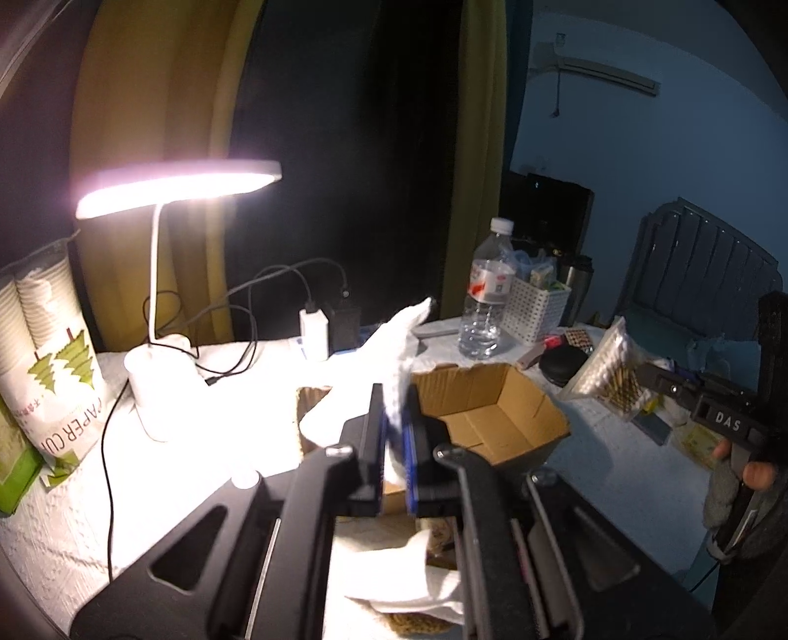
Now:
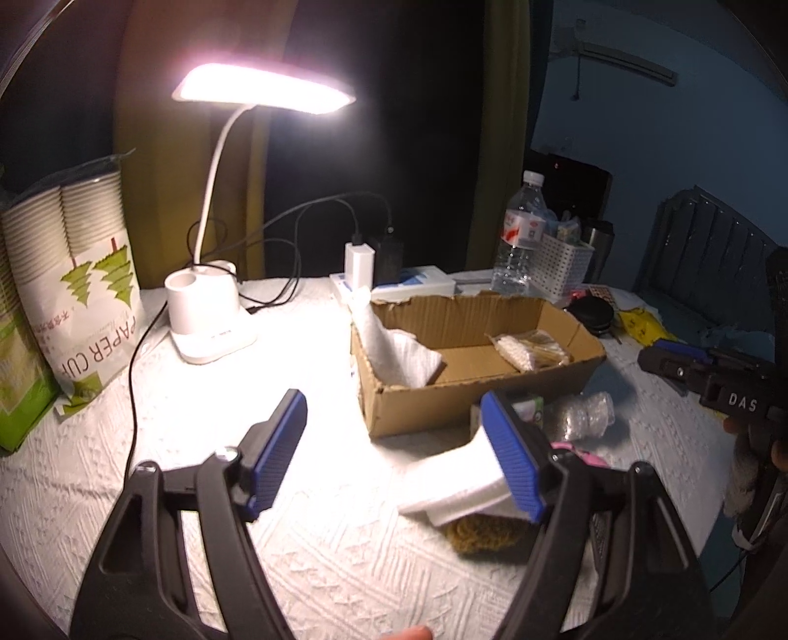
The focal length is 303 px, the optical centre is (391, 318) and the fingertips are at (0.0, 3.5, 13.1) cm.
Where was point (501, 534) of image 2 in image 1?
[433, 625]
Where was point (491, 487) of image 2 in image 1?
[425, 598]
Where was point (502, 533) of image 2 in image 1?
[433, 625]
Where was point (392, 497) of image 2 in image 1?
[338, 582]
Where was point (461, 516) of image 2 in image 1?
[397, 612]
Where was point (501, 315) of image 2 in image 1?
[459, 387]
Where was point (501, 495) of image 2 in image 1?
[433, 604]
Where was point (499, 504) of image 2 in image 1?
[431, 610]
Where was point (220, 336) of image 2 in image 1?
[179, 412]
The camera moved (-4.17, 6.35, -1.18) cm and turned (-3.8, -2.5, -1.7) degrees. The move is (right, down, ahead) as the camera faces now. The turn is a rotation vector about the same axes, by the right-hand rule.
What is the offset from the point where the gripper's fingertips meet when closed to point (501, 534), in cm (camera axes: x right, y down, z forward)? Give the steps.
In image 1: (433, 625)
Lens distortion: too large to triangulate
Depth ~ 14.6 cm
Right of the camera ~ 7.0 cm
Down from the camera ~ 13.7 cm
Offset = (right, down, depth) - fingertips = (7.0, 13.7, 14.6) - (0.0, 3.5, 13.1) = (7.0, 10.2, 1.5) cm
Would closing now pinch that exact spot? no
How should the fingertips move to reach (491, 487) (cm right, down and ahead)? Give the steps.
In image 1: (425, 598)
Lens distortion: too large to triangulate
Depth ~ 13.7 cm
Right of the camera ~ 5.4 cm
Down from the camera ~ 9.0 cm
Offset = (right, down, depth) - fingertips = (5.4, 9.0, 13.7) - (0.0, 3.5, 13.1) = (5.4, 5.5, 0.6) cm
Would closing now pinch that exact spot? no
